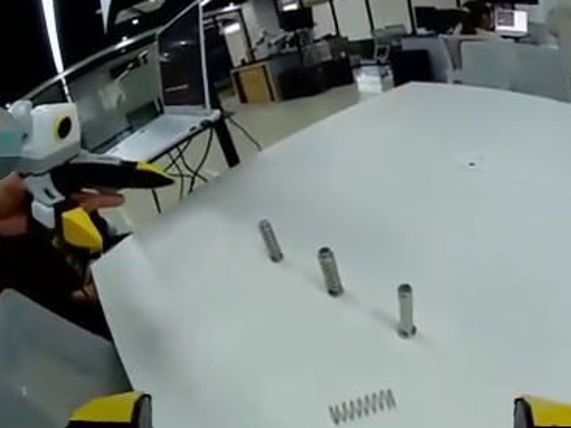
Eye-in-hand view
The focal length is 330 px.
### Compute the depth of the surface at (163, 78) in camera coordinates. (in m)
roughly 0.80 m

### how far is it the surface at (163, 78) to the surface at (309, 48)
(in m)
roughly 4.75 m

### How far away does the surface at (128, 89) sit from the point where this was shot? (in m)
roughly 5.35 m

